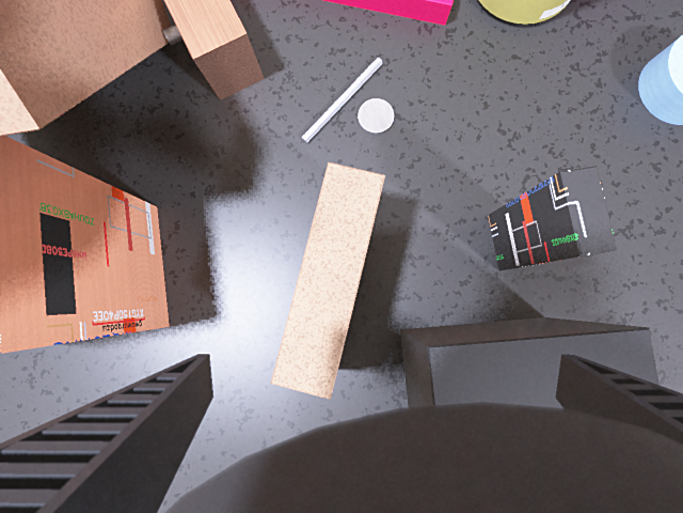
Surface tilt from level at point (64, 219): 90 degrees
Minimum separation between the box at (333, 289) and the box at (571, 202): 7.5 centimetres
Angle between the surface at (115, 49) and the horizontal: 90 degrees
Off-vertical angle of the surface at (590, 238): 90 degrees
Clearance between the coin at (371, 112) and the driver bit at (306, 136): 0.9 centimetres
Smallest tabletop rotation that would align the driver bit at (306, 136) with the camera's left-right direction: 48 degrees
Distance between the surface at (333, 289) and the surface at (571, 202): 11.1 centimetres
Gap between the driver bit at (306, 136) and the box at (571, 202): 12.4 centimetres
